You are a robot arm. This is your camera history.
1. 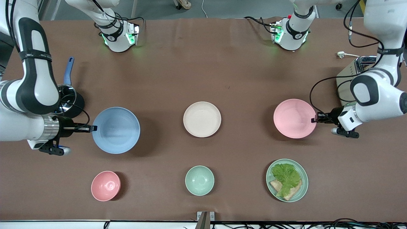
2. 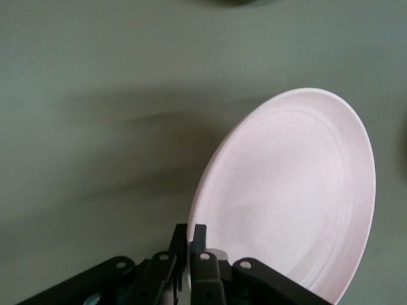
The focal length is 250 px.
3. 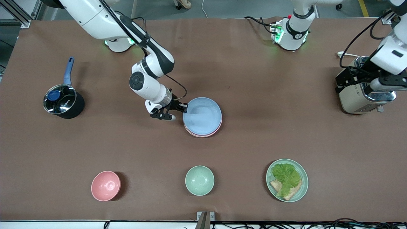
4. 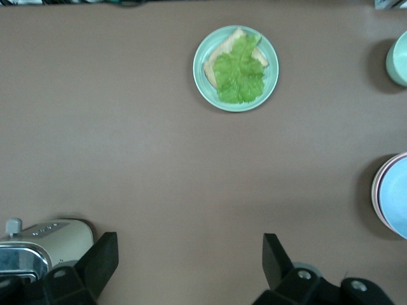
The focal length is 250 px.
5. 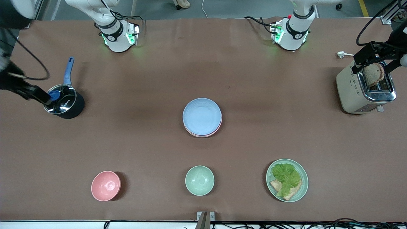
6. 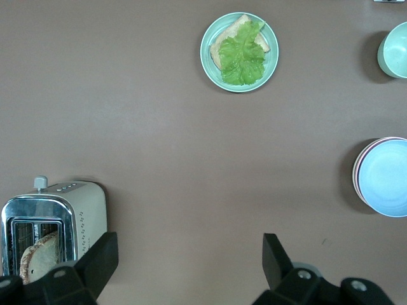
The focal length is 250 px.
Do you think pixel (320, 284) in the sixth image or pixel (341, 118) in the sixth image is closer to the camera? pixel (320, 284) in the sixth image
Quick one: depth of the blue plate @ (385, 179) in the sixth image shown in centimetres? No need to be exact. 65 cm
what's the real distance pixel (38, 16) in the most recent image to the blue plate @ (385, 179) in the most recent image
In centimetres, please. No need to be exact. 101 cm
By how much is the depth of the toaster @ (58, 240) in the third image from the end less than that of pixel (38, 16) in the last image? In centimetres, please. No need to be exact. 18 cm
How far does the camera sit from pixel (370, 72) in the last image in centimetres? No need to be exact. 65 cm
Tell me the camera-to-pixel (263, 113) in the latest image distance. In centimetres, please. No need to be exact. 65 cm
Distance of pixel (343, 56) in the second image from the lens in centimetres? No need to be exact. 32 cm
